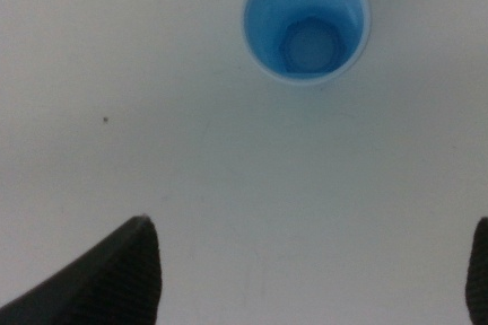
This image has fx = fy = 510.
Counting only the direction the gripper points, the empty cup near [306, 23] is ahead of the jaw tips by 25.0 centimeters.
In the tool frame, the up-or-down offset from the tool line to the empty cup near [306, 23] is 1.7 centimeters up.
